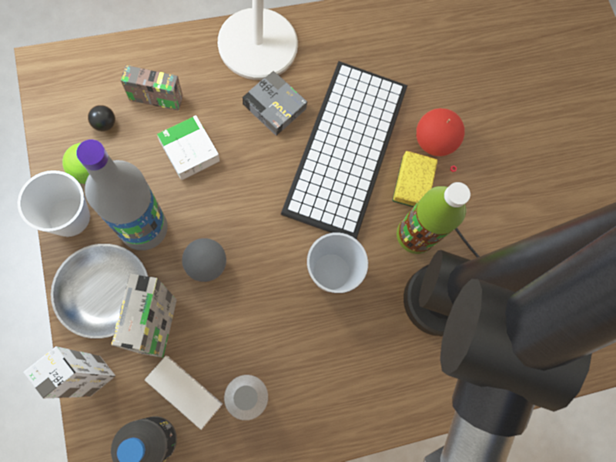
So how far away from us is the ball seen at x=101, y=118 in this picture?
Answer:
91.0 cm.
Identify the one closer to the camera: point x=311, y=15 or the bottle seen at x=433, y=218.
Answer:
The bottle seen at x=433, y=218.
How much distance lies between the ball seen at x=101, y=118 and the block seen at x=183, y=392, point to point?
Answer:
44.8 cm.
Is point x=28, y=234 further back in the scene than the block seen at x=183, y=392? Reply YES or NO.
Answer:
YES.
